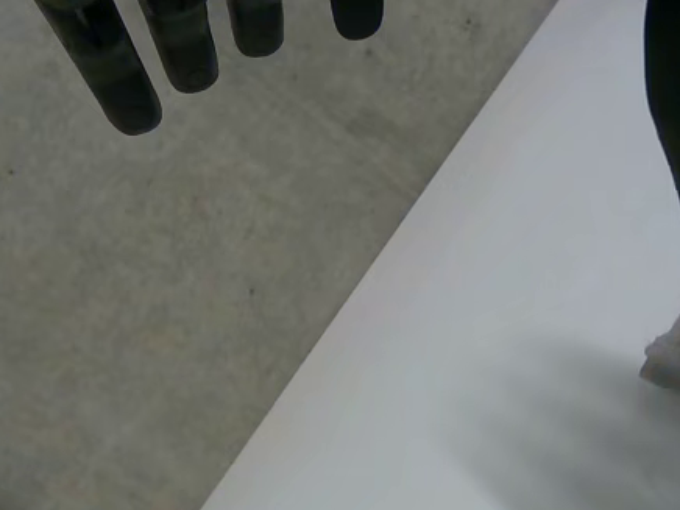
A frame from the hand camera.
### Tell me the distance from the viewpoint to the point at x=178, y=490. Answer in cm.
I'd say 71.8 cm.

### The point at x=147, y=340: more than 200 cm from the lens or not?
no

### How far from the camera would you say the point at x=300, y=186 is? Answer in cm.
It's 72.2 cm away.

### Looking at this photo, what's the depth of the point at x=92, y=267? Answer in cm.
I'd say 67.6 cm.

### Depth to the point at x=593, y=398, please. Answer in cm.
Its depth is about 29.0 cm.

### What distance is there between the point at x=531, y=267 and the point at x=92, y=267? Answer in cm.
About 47.7 cm.

